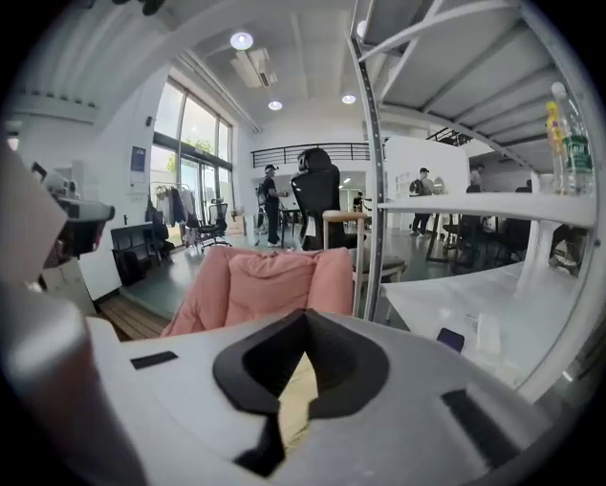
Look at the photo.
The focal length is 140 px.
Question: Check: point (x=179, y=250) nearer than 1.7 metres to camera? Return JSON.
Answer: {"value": false}

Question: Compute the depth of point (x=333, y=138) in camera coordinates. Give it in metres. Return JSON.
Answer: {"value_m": 5.29}

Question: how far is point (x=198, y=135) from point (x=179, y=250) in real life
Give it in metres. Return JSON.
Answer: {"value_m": 3.41}

